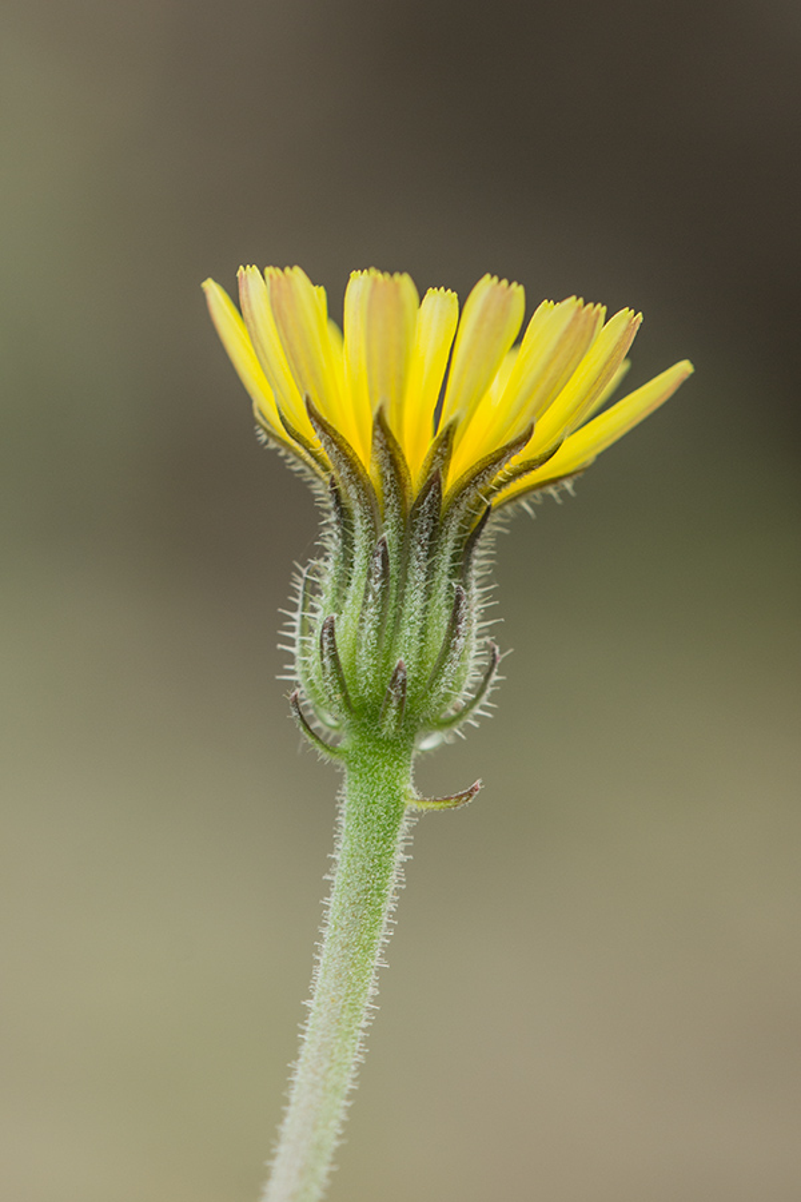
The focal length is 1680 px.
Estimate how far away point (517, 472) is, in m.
0.078
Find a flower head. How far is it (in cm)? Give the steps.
Pixel: (417, 464)
Endpoints: (345, 744), (453, 295)
Span in pixels = sqrt((453 - 345)^2 + (744 - 295)^2) = 462 px
Physical span ≈ 2.1 cm
Distance = focal length * physical span / span in pixels = 1680 * 2.1 / 462 = 7.6 cm
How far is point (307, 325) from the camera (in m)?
0.075
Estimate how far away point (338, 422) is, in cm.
7.8
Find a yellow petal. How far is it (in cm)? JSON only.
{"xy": [379, 343], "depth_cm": 7.2}
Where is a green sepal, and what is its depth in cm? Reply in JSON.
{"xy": [373, 620], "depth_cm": 7.6}
